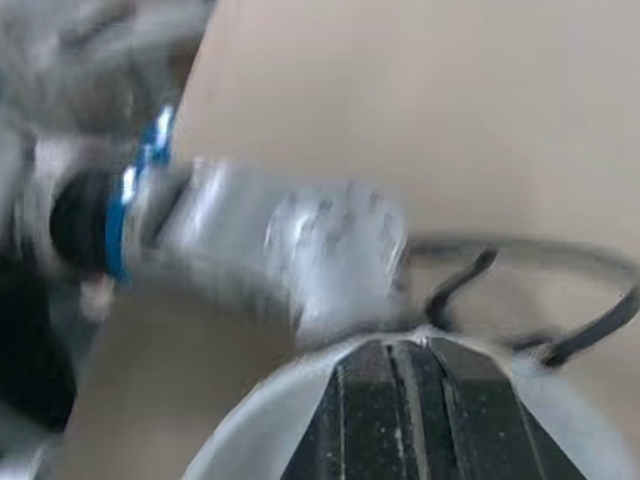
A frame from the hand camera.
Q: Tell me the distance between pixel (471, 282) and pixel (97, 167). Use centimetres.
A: About 17.3 centimetres
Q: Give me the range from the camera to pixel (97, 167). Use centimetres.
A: About 29.7 centimetres
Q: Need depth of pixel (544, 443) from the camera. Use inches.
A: About 2.6 inches
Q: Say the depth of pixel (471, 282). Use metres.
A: About 0.303 metres
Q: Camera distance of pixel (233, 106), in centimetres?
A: About 46.0 centimetres
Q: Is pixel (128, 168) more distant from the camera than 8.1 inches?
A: Yes
